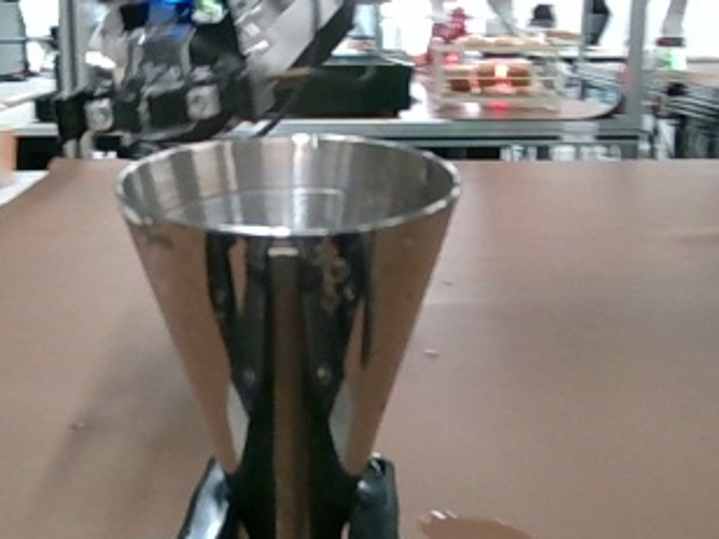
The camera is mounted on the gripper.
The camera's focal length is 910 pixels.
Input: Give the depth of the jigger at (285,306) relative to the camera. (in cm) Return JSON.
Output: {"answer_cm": 10.9}
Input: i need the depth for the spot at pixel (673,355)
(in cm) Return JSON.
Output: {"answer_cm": 67.8}
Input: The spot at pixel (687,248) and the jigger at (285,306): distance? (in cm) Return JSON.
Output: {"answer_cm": 93.2}
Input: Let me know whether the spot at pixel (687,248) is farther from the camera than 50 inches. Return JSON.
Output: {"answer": false}
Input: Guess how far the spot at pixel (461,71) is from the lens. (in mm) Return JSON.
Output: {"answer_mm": 2365}
